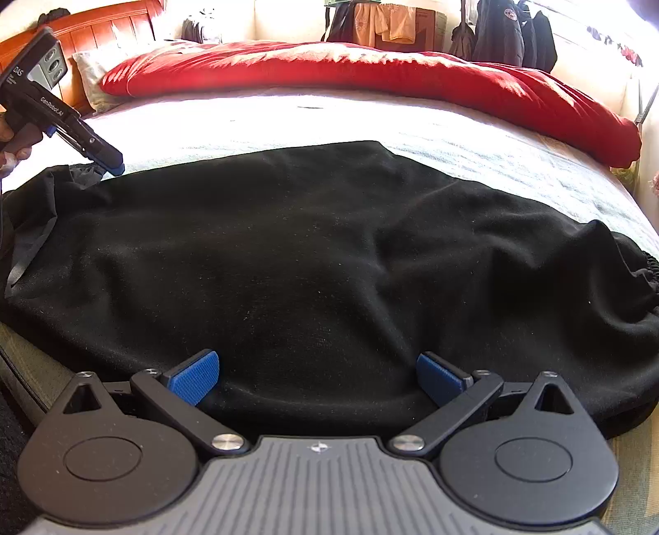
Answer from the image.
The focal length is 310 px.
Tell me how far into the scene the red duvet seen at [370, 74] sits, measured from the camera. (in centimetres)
57

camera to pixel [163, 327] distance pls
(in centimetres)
16

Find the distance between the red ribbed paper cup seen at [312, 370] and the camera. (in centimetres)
No red ribbed paper cup visible

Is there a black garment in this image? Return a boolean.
True

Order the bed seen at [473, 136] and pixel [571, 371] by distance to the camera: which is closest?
pixel [571, 371]

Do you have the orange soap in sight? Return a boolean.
False

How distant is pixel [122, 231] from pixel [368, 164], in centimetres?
22

